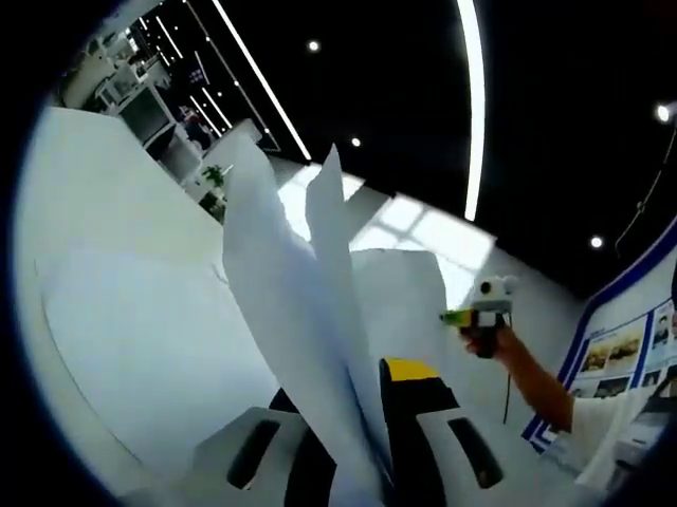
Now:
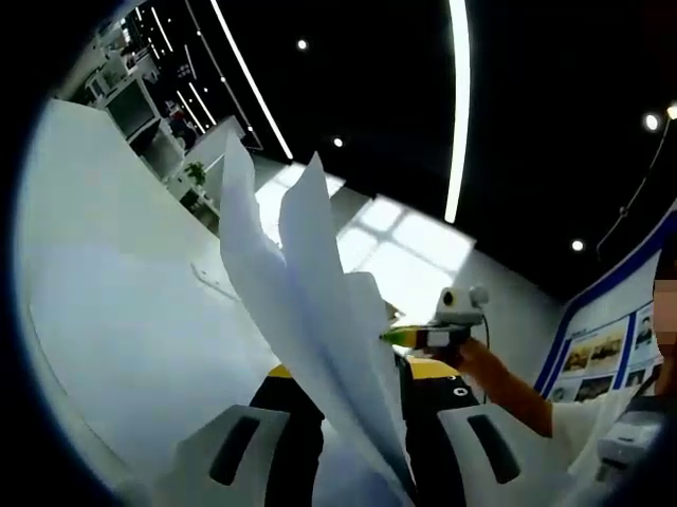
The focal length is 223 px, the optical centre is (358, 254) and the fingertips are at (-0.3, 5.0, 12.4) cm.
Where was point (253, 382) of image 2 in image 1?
[272, 384]
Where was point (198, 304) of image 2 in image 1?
[217, 307]
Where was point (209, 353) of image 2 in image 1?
[229, 355]
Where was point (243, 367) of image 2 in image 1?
[262, 369]
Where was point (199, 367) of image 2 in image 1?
[219, 370]
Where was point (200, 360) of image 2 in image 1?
[220, 363]
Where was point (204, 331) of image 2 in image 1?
[224, 333]
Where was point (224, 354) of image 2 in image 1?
[243, 357]
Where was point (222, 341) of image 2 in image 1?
[242, 343]
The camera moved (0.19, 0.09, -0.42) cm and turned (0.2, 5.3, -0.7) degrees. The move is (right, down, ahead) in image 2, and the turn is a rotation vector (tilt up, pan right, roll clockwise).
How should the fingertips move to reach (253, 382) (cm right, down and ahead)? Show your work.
In image 1: (272, 384)
Lens distortion: too large to triangulate
Depth by eye ≈ 18.1 cm
Right of the camera ≈ -10.7 cm
Down from the camera ≈ 13.1 cm
From the fingertips = (right, down, depth) − fingertips = (-10.7, 13.1, 18.1) − (-0.3, 5.0, 12.4) = (-10.4, 8.1, 5.7) cm
Between the fingers? no
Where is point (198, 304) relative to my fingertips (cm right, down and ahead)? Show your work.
In image 1: (217, 307)
Lens distortion: too large to triangulate
Depth by eye ≈ 22.7 cm
Right of the camera ≈ -20.6 cm
Down from the camera ≈ 6.4 cm
From the fingertips = (right, down, depth) − fingertips = (-20.6, 6.4, 22.7) − (-0.3, 5.0, 12.4) = (-20.3, 1.4, 10.3) cm
Between the fingers? no
